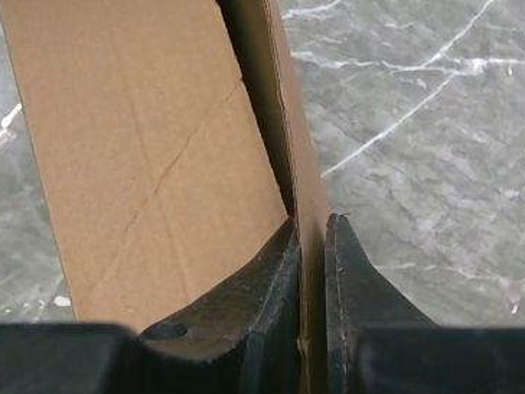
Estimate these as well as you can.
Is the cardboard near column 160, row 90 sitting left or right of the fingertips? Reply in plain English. Relative to the end effector, the cardboard near column 160, row 90 falls on the left.
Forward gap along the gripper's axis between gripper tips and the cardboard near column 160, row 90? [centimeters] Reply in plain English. The fingertips would draw even with the cardboard near column 160, row 90 after a forward move of 3.6 centimeters.
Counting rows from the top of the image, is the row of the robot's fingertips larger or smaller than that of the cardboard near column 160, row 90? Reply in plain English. The row number is larger for the robot's fingertips.
